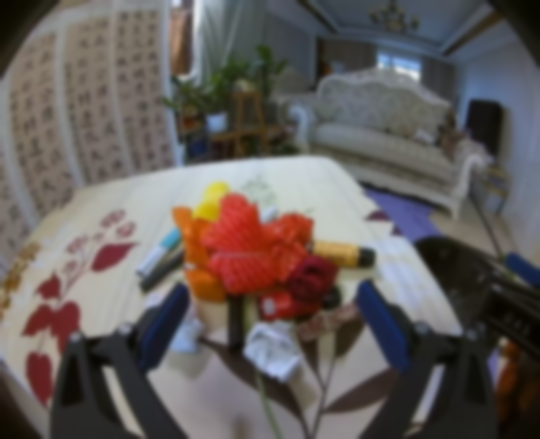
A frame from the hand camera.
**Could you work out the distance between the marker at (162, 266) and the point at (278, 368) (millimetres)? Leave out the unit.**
158

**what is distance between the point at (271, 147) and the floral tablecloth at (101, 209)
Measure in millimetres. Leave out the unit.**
1551

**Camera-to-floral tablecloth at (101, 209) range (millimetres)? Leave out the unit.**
316

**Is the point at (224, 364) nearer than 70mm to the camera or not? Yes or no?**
no

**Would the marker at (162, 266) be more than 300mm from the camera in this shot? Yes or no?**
no

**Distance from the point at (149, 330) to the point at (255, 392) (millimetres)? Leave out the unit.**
103

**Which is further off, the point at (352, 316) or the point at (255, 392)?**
point at (352, 316)

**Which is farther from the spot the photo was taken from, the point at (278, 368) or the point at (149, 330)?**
point at (278, 368)

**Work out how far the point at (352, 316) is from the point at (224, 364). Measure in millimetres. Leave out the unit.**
112

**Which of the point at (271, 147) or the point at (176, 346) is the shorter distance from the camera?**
point at (176, 346)

